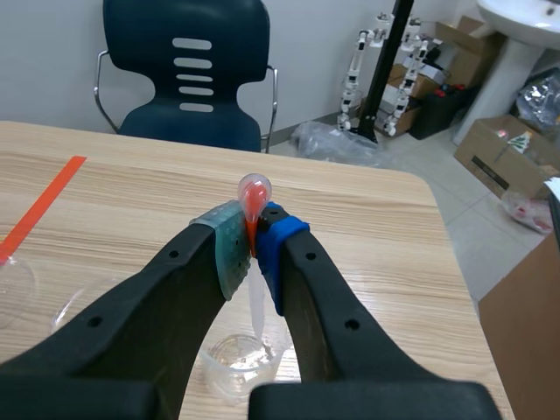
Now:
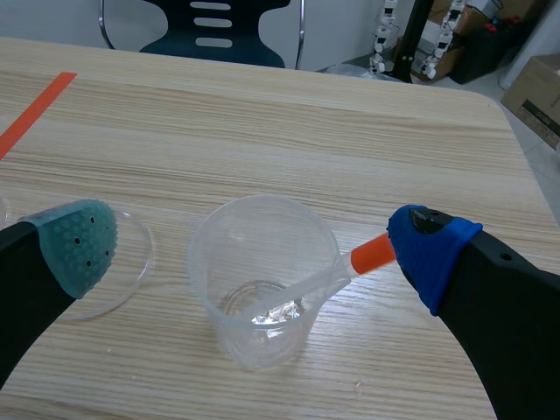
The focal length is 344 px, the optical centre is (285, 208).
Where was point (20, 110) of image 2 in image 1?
[41, 191]
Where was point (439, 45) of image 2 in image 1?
[398, 107]
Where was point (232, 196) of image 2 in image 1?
hidden
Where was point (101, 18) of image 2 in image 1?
[95, 88]
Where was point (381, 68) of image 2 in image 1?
[348, 126]
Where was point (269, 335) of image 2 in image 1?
[247, 377]
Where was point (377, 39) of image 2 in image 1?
[343, 101]
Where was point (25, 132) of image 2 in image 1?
[46, 210]
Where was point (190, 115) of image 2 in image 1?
[182, 195]
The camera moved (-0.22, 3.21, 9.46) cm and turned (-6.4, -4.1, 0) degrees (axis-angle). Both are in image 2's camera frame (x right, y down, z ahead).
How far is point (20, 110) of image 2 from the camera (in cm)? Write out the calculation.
Same point in image 1: (41, 191)
Lens distortion: small
Without the rotation = (41, 191) rotated by (6.4, 4.1, 0) degrees = (74, 154)
Parallax in x = 74 - 20 = 54 px
Pixels from centre = 74 - 285 = -211 px
Depth = (focal length × move right - pixels from centre × move ahead) / parallax = (344 × (-0.22) - (-211) × 9.46) / 54 = (-75.68 - (-1996.06)) / 54 = 1920.38 / 54 = 35.6 cm
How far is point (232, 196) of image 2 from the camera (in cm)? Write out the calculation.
Same point in image 1: hidden, so can't triangulate
Depth ≈ 31.0 cm
